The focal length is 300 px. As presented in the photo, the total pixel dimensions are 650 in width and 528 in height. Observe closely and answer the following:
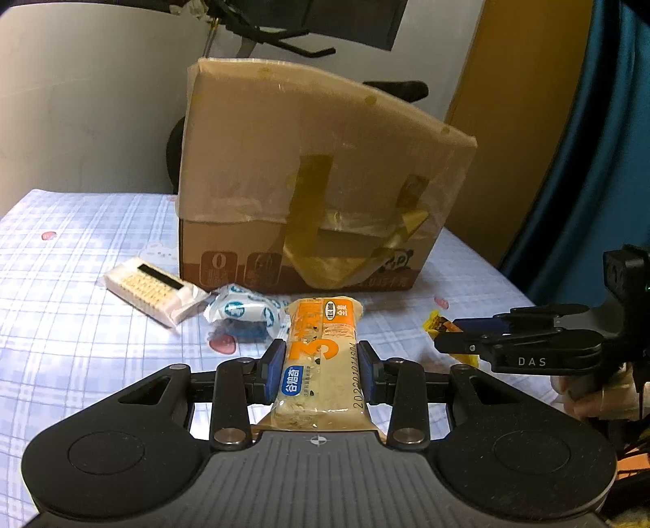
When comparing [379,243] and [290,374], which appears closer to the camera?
[290,374]

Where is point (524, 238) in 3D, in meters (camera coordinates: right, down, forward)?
(0.565, -0.097, 0.699)

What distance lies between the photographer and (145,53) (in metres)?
0.853

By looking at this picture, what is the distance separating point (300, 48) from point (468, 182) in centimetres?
95.6

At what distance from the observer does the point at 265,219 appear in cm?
27.2

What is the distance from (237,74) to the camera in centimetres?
18.6

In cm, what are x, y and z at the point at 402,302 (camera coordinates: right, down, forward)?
(10.7, 3.7, 38.3)

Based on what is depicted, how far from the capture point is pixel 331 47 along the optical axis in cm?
108.5

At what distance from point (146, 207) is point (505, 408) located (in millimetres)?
499

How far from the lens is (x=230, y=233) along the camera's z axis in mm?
271

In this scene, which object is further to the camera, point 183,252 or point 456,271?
point 456,271

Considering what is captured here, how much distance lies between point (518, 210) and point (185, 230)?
80.4 cm

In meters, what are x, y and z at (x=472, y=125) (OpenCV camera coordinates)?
(0.383, -0.370, 0.630)

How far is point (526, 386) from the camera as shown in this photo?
295mm

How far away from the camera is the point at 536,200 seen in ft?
2.148

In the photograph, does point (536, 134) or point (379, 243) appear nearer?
point (379, 243)

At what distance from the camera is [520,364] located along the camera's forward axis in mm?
176

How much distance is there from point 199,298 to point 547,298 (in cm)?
80.6

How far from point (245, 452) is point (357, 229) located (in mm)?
266

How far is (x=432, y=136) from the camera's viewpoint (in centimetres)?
26.1

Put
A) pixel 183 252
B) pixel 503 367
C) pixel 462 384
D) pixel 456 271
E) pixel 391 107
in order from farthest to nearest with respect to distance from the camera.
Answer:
pixel 456 271, pixel 183 252, pixel 391 107, pixel 503 367, pixel 462 384

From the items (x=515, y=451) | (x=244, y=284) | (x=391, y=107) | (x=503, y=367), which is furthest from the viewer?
(x=244, y=284)

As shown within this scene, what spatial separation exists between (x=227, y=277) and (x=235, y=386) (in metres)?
0.228
